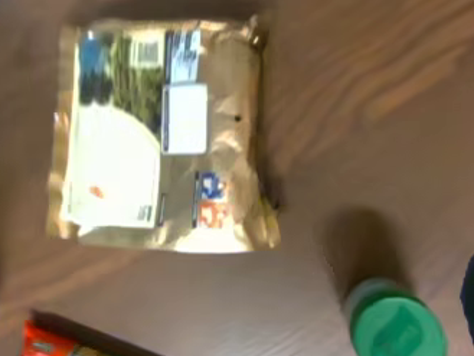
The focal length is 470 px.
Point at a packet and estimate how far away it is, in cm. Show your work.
Position in the image: (151, 178)
Endpoints: (162, 20), (162, 248)
Size in pixels = 248 − 20 = 228 px
True size ≈ 20.7 cm
Depth = focal length × true size / size in pixels = 470 × 20.7 / 228 = 42.7 cm
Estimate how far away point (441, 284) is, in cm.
41.7
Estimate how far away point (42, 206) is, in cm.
50.5
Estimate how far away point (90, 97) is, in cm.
44.5
